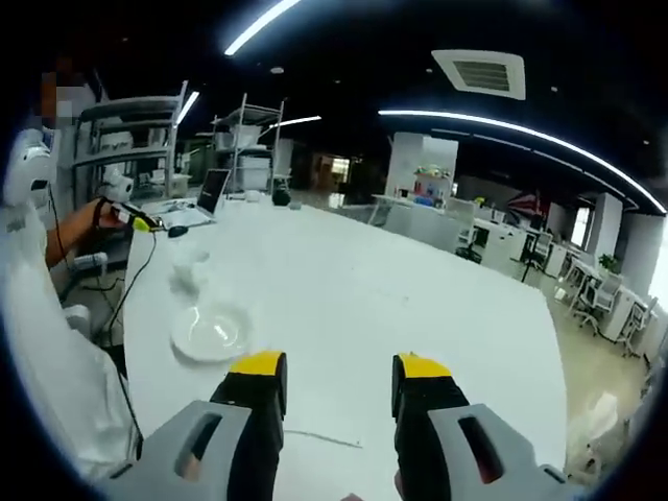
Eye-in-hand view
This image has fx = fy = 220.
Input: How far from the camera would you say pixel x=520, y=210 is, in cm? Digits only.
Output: 383.0
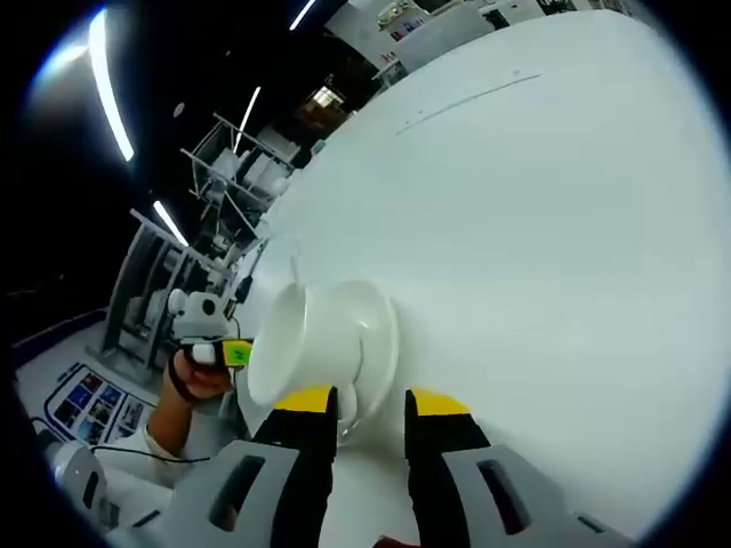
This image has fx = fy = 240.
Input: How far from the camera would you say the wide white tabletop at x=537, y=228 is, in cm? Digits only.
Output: 13.2
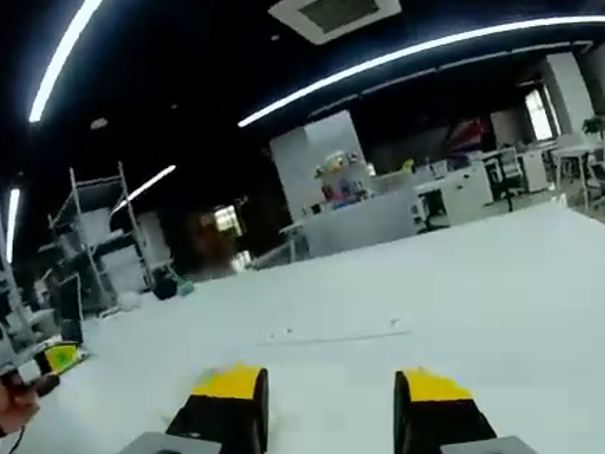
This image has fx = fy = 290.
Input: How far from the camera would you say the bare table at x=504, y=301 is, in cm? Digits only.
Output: 35.3
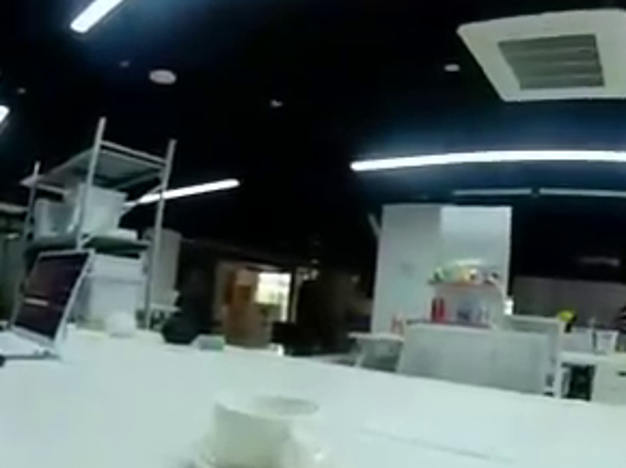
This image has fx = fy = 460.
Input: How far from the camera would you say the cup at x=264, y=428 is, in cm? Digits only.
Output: 36.3
